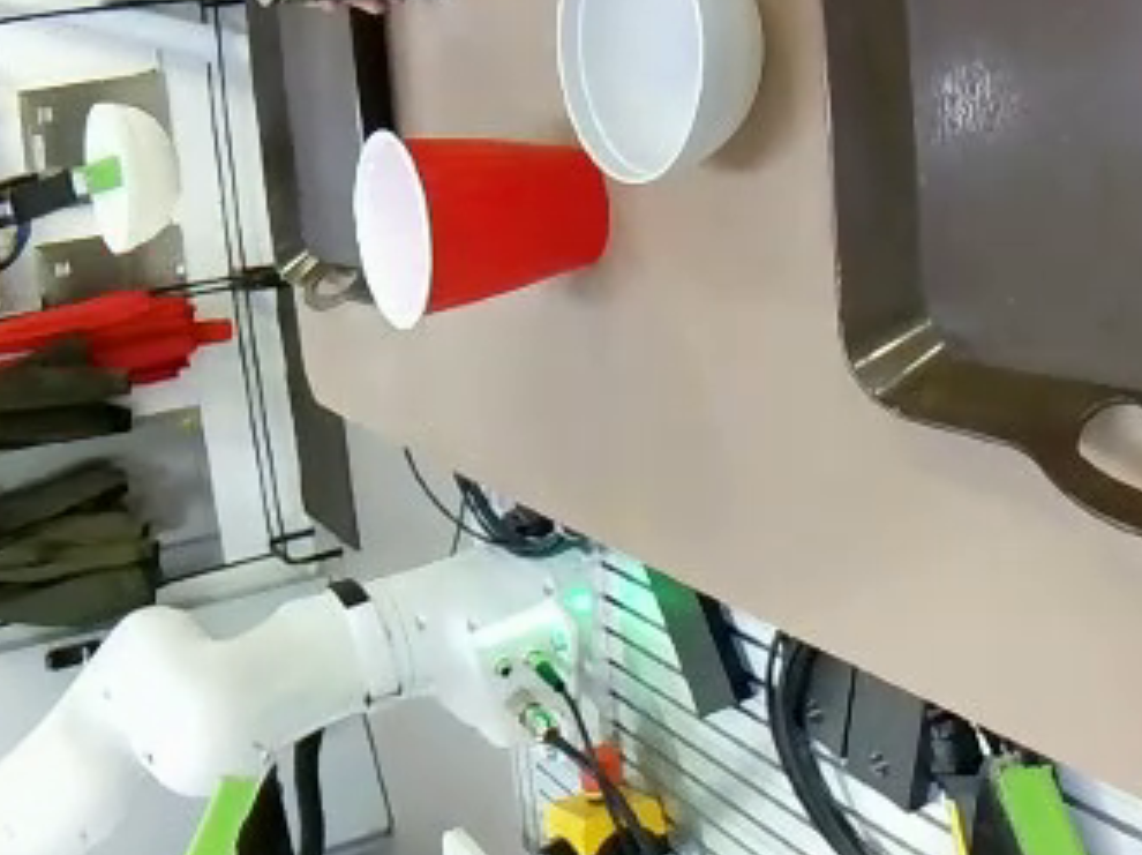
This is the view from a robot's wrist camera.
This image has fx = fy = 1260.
The red cup seen at (465, 223) and the bowl seen at (662, 50): distance?
1. 23.5 cm
2. 12.0 cm
3. 6.2 cm
2

Is the breadth of the red cup smaller than 3.7 cm?
1. No
2. Yes
1

How long is the red cup, measured along its longest visible side?
1. 7.4 cm
2. 13.0 cm
2

